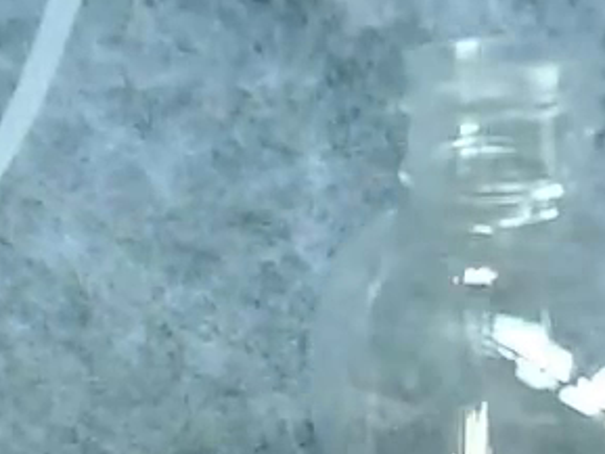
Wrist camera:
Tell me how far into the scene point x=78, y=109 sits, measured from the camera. Seen from the camera, point x=78, y=109 lies at a depth of 120 mm.
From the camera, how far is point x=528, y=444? Point x=528, y=444 is at a depth of 114 mm.
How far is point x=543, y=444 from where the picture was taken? The scene depth at point x=543, y=444 is 113 mm.
